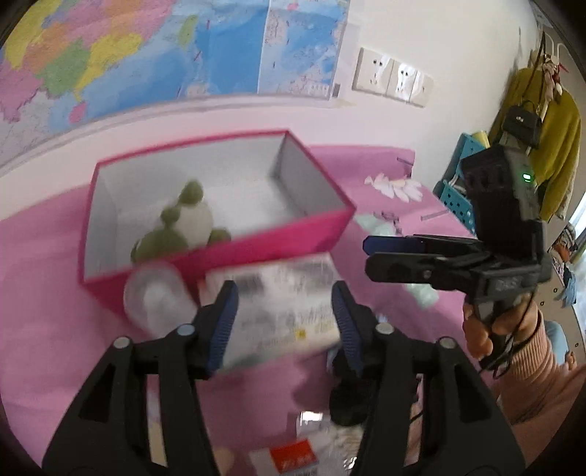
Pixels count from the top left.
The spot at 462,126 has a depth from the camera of 54.1 centimeters.
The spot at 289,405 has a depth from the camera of 16.8 centimeters.
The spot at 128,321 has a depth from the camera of 19.2 centimeters.
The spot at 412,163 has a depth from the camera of 52.7 centimeters.
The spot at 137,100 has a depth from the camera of 21.7 centimeters.
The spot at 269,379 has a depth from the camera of 18.5 centimeters.
